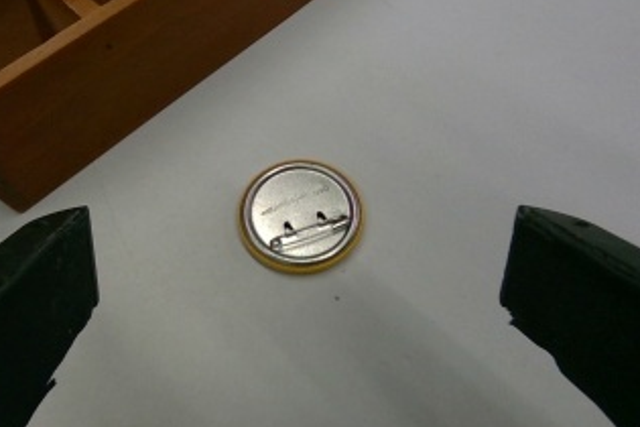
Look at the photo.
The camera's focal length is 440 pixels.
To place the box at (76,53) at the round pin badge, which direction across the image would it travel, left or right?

Right.

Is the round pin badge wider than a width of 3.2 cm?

Yep.

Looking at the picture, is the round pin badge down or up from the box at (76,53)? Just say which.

Down.

